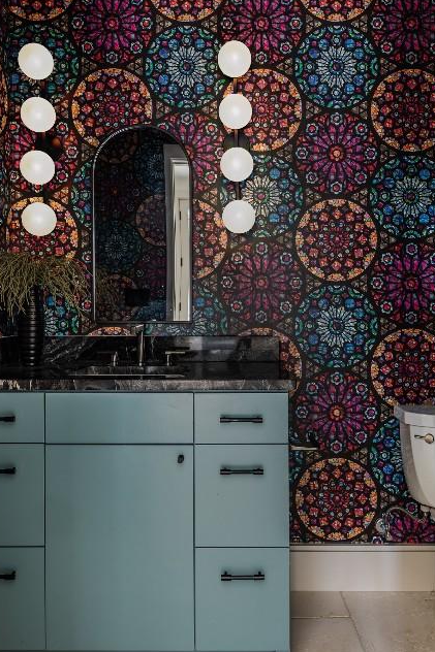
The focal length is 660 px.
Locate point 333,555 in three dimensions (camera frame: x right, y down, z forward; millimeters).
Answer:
(459, 912, 2648)

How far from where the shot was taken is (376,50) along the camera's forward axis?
260 cm

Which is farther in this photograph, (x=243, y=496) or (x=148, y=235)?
(x=148, y=235)

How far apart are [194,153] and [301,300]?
2.40 ft

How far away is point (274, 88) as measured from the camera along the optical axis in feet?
8.59

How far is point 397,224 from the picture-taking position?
2627 mm

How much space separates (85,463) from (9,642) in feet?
1.98

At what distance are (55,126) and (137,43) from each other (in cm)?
47

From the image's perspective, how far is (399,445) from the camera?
265 centimetres

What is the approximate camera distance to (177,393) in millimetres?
2050

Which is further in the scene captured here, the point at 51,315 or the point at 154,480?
the point at 51,315

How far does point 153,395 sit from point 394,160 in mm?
1379

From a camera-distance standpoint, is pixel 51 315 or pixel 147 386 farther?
pixel 51 315

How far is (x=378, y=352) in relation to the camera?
8.67 feet

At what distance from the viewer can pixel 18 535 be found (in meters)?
2.05

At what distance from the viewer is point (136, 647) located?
81.4 inches

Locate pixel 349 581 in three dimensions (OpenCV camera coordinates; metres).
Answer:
(0.52, 1.01, 2.64)

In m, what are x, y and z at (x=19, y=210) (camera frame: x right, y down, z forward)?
(-0.80, -0.46, 2.65)

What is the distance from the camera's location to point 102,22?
261cm

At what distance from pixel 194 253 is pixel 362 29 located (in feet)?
3.65

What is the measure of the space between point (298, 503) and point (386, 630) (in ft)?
1.80
